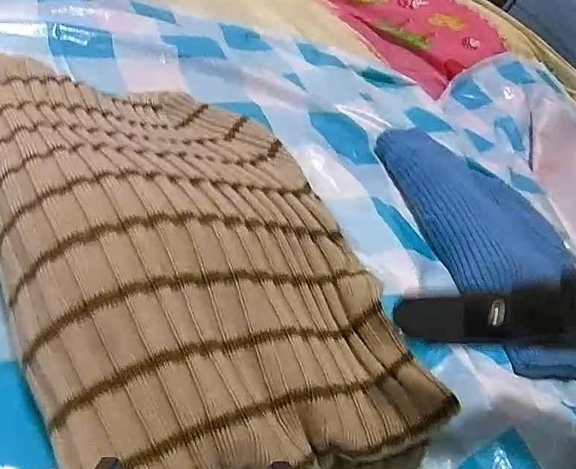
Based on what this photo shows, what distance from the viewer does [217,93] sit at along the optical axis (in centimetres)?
46.0

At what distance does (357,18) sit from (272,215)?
793mm

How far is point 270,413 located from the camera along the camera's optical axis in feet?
0.611

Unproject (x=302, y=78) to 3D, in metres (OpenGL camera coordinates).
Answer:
(0.019, 0.169, -0.585)

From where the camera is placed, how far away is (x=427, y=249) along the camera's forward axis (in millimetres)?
441

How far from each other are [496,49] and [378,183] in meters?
0.585

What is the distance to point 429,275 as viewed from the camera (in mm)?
406

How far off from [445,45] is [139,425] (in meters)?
0.879

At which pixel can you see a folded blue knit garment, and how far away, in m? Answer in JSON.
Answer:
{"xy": [488, 230], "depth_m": 0.444}

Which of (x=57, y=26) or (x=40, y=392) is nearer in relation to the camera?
(x=40, y=392)

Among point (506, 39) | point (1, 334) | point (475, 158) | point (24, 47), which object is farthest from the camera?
point (506, 39)

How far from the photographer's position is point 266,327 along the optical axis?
207 millimetres

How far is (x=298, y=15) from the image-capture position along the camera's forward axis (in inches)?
32.28

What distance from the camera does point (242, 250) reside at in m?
0.225

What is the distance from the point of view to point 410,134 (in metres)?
0.506

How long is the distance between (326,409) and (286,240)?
81mm

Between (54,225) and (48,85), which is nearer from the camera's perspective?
(54,225)

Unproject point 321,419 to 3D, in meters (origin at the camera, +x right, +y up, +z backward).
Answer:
(0.013, -0.067, -0.194)
